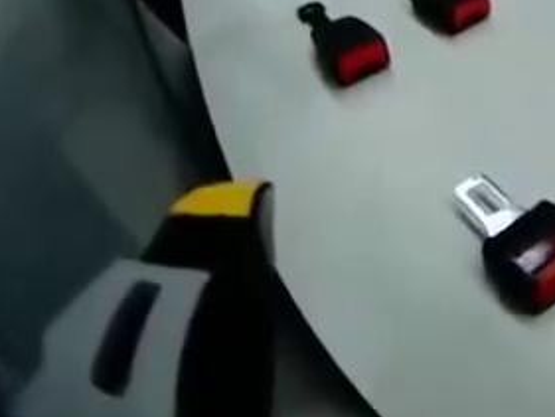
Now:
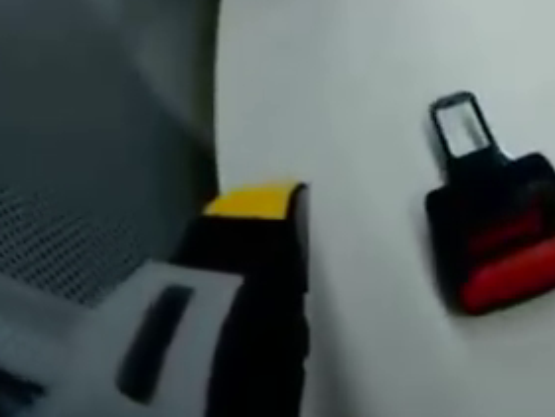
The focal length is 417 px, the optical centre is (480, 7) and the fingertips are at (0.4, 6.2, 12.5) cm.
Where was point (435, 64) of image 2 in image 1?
[439, 160]
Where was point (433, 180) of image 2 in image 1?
[471, 238]
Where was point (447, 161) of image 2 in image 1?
[479, 222]
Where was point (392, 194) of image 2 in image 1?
[443, 255]
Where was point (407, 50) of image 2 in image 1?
[407, 154]
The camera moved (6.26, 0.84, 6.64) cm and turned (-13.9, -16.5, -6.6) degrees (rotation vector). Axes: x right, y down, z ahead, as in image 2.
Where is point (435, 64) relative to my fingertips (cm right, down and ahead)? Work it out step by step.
Match in image 1: (439, 160)
Lens distortion: small
Corrected for the turn = (439, 160) rotated by (13.9, 16.5, 6.6) degrees = (548, 54)
Shift in x = 548 − 435 = 113 px
Pixels from centre = 548 − 480 = 68 px
Depth = (focal length × move right − pixels from centre × move ahead) / shift = (417 × 6.26 − 68 × 6.64) / 113 = (2610.42 − 451.52) / 113 = 2158.9 / 113 = 19.1 cm
Right of the camera = (x − centre x) × depth / focal length = (435 − 480) × 19.1 / 417 = -2.1 cm
Down from the camera = (y − centre y) × depth / focal length = (64 − 7) × 19.1 / 417 = 2.6 cm
Offset = (right, down, depth) − fingertips = (-2.1, 2.6, 19.1) − (0.4, 6.2, 12.5) = (-2.5, -3.6, 6.6) cm
Would closing now pinch that exact spot? no
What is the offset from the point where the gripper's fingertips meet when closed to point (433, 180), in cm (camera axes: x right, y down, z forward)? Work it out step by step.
Match in image 1: (471, 238)
Lens distortion: large, but it has little effect on this depth
Corrected for the turn = (471, 238) rotated by (13.9, 16.5, 6.6) degrees = (569, 128)
Shift in x = 569 − 433 = 136 px
Pixels from centre = 569 − 480 = 89 px
Depth = (focal length × move right − pixels from centre × move ahead) / shift = (417 × 6.26 − 89 × 6.64) / 136 = (2610.42 − 590.96) / 136 = 2019.46 / 136 = 14.8 cm
Right of the camera ≈ -1.8 cm
Down from the camera ≈ 6.6 cm
Offset = (right, down, depth) − fingertips = (-1.8, 6.6, 14.8) − (0.4, 6.2, 12.5) = (-2.2, 0.4, 2.3) cm
Would closing now pinch that exact spot? no
